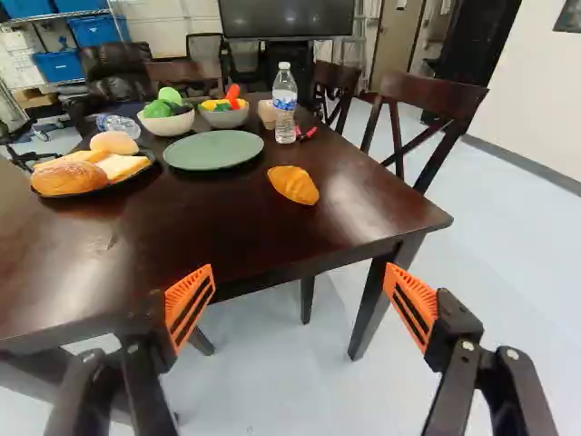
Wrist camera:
How far off is the rounded white bowl near column 178, row 124 from whoever took this picture?
660mm
Can the hand, opened 100mm, get around the croissant near column 293, row 182? (Y/N)
Y
